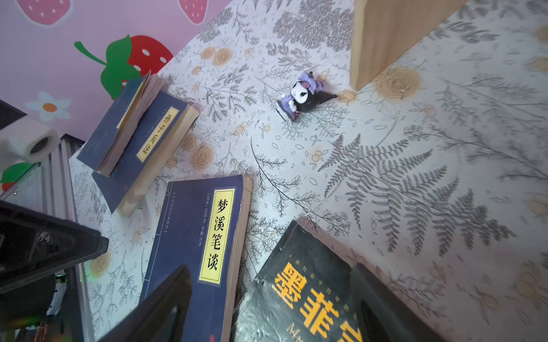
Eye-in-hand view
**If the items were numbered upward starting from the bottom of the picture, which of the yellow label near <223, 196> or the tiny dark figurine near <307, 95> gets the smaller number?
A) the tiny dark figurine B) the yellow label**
B

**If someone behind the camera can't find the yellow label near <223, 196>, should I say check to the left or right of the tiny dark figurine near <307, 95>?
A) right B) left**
B

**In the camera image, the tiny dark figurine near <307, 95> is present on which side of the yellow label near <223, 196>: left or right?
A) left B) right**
B

